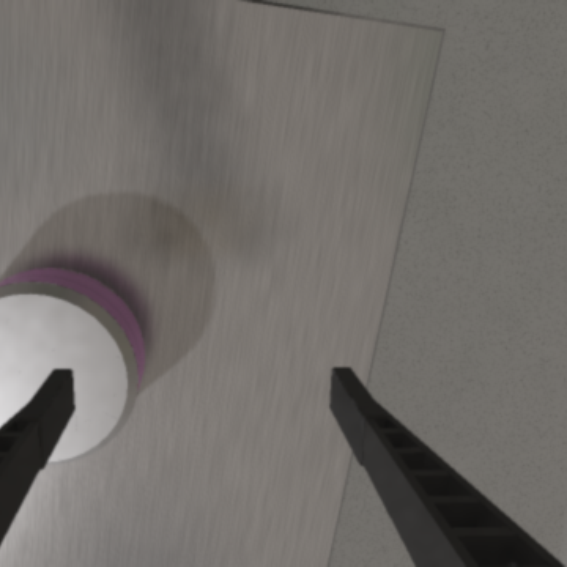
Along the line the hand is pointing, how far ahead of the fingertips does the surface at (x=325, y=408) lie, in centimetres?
~10.8 centimetres
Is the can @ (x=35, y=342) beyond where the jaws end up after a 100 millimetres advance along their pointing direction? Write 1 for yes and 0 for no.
0
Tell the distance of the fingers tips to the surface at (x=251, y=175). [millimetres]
~121 millimetres
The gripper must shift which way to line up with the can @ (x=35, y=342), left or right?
Left
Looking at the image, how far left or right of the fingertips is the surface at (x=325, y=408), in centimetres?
Right: 6.2 centimetres
